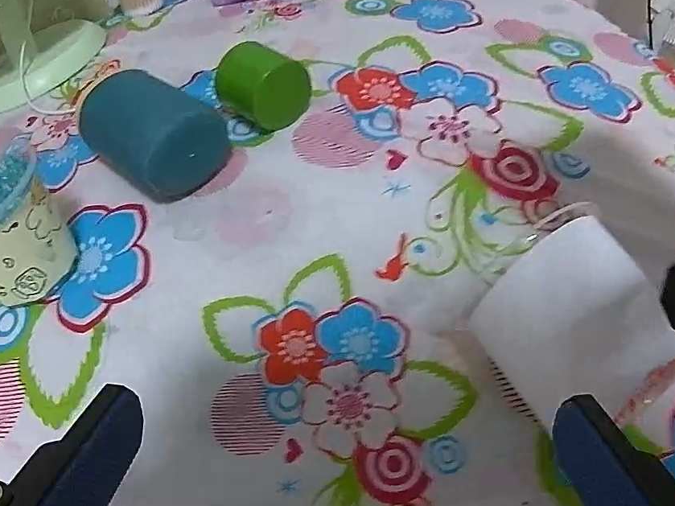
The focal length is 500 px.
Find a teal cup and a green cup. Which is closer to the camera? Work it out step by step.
Teal cup: pixel (155, 134), depth ~ 25.3 cm
Green cup: pixel (264, 86), depth ~ 29.2 cm
Compare the depths: 25.3 < 29.2
Answer: teal cup
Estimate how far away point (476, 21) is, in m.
0.409
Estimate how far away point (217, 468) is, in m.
0.184
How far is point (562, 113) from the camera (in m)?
0.313
